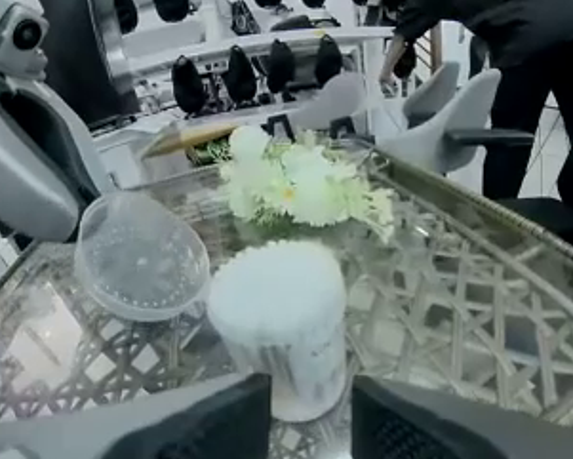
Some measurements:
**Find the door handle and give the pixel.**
I can't tell, because I don't see any door handle.

**As seen in the photo, which lies farther from the camera: the spot at column 488, row 328 or the spot at column 160, row 12?**
the spot at column 160, row 12

**Point to the cotton swab container, then give the depth in centimeters.**
column 282, row 319, 9.5 centimetres

**I want to know how far the spot at column 391, row 149 is from the spot at column 202, row 109.**
~103.3 centimetres

